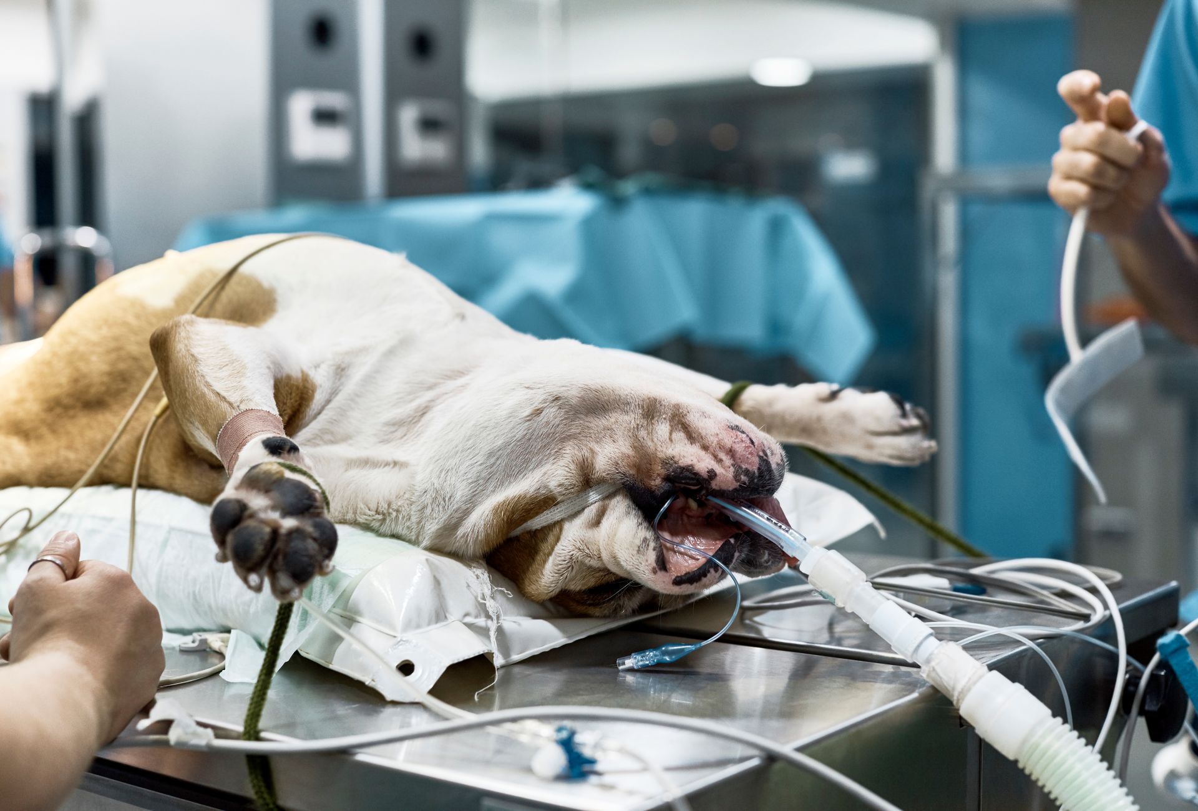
Q: depth from camera for the green braided cord @ <876, 490>
No need to be exact.
A: The camera's distance to the green braided cord @ <876, 490> comes out to 165 centimeters.
Q: Ignore everything else; how wide is the green rope tie @ <265, 682>? No need to be exact.
A: The real width of the green rope tie @ <265, 682> is roughly 1 centimeter.
Q: Judging by the image, how wide do you think the anesthesia breathing hose @ <958, 677> is? No need to be exact.
A: Width-wise, the anesthesia breathing hose @ <958, 677> comes in at 3 centimeters.
Q: how far away is the green rope tie @ <265, 682> from the anesthesia breathing hose @ <958, 677>
No need to be exact.
A: Measured point to point, the anesthesia breathing hose @ <958, 677> and the green rope tie @ <265, 682> are 47 centimeters apart.
Q: Depth estimate for the green rope tie @ <265, 682>, please. No need to be exact.
A: In camera coordinates, the green rope tie @ <265, 682> has a depth of 123 centimeters.
